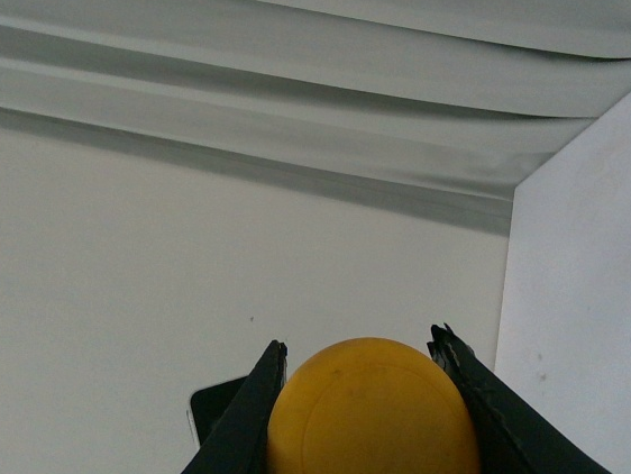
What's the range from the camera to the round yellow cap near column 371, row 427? ~70 mm.
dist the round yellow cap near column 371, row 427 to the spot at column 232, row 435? ~22 mm.
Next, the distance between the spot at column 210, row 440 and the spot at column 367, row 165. ~719 mm.
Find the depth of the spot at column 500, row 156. ~688 mm.
